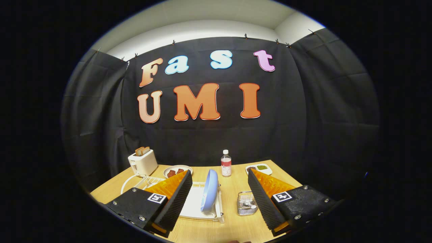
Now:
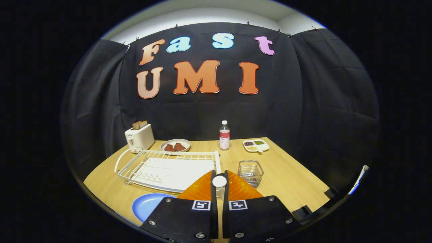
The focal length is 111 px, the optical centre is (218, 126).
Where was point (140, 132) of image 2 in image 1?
[142, 159]
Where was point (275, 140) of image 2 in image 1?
[279, 163]
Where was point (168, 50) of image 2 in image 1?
[166, 71]
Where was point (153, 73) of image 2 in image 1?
[153, 97]
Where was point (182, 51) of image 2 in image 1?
[180, 73]
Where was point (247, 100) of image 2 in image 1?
[249, 125]
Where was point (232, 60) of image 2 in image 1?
[232, 82]
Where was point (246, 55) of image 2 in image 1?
[245, 74]
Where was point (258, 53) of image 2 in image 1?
[258, 71]
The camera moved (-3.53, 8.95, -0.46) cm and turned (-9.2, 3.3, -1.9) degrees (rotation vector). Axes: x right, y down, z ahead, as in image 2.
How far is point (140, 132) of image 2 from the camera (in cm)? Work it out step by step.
Same point in image 1: (142, 159)
Lens distortion: too large to triangulate
Estimated depth ≈ 52.6 cm
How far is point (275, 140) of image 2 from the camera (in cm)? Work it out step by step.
Same point in image 1: (279, 163)
Lens distortion: too large to triangulate
Estimated depth ≈ 88.3 cm
